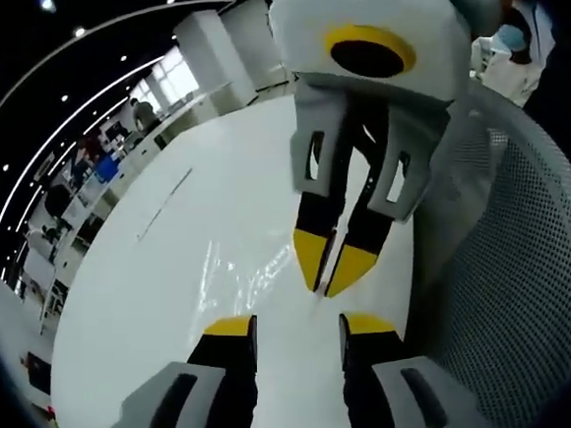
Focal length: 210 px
I wonder if the spot at 232,296 is further away from the camera than the spot at 205,71.
no
Please identify which of the spot at 176,77 and the spot at 123,141 is nearest the camera. Tell me briefly.
The spot at 123,141 is the nearer one.
Find the distance between the spot at 182,261 and the spot at 232,296. Tell me briefly.
Roughly 0.14 m.
How far into the scene is the spot at 398,184, counting from the camera? Tell me briefly.
I'd say 0.27 m.
Figure out whether the spot at 172,100 or the spot at 182,261 is nearer the camera. Tell me briefly.
The spot at 182,261 sits closer.
Distance, the spot at 172,100 to the spot at 176,77? Tell me briefly.
0.79 m
